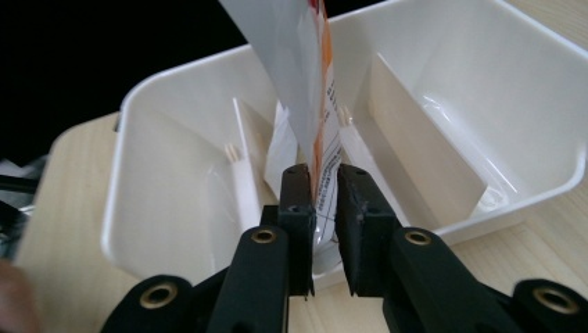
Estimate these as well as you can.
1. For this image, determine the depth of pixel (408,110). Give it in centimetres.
19.2 centimetres
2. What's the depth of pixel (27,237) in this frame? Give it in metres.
0.260 metres
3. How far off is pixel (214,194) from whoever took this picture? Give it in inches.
9.5 inches
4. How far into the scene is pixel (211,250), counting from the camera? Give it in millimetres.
213 millimetres
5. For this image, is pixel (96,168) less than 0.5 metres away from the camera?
yep
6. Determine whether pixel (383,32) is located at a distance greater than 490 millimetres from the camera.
nope
